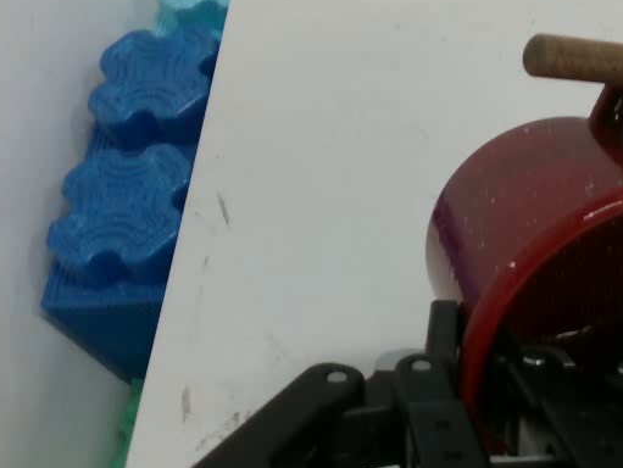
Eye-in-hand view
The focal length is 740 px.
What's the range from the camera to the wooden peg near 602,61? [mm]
166mm
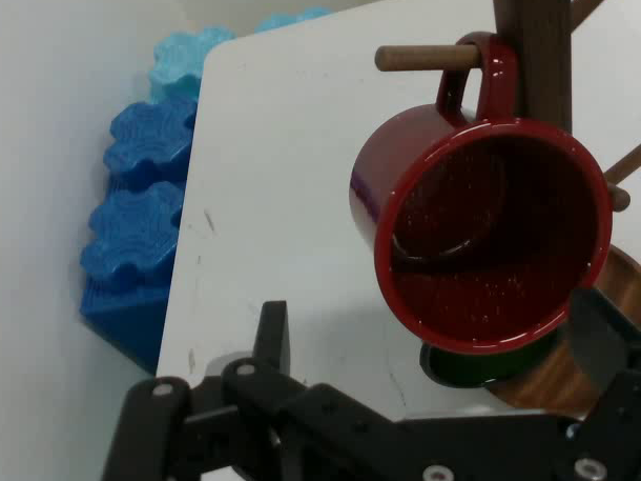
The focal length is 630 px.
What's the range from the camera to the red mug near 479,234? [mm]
343mm
